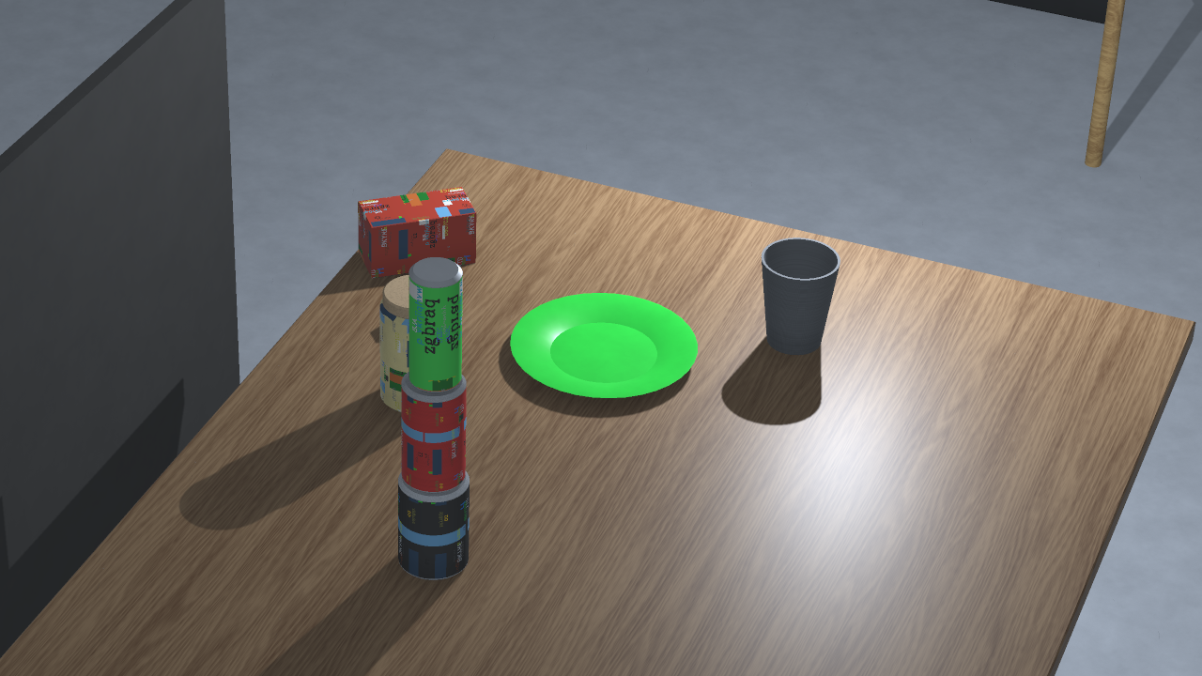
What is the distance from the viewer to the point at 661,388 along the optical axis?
3.426 meters

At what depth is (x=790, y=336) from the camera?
11.485ft

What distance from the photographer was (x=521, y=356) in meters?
3.472

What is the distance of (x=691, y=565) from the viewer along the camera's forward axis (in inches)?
125.29

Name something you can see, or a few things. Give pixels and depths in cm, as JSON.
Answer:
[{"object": "box", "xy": [416, 230], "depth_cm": 360.5}, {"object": "can", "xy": [433, 437], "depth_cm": 304.5}]

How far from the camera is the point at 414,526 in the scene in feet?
10.197

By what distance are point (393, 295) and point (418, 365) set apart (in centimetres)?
33.6

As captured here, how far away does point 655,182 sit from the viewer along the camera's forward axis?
198.15 inches

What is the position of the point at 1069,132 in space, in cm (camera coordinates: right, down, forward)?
(81.3, -35.6, 522.0)

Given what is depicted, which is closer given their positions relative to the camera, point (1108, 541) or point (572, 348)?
point (1108, 541)

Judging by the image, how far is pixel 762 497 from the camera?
10.783ft

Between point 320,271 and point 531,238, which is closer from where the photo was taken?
point 531,238

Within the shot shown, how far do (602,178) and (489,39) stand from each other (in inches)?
20.37

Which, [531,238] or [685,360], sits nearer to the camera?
[685,360]

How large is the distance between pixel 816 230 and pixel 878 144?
313 millimetres

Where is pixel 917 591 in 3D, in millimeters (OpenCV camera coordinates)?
(333, 266, 3160)

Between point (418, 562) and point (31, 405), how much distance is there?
74.5cm

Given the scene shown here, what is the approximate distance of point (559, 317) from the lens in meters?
3.548
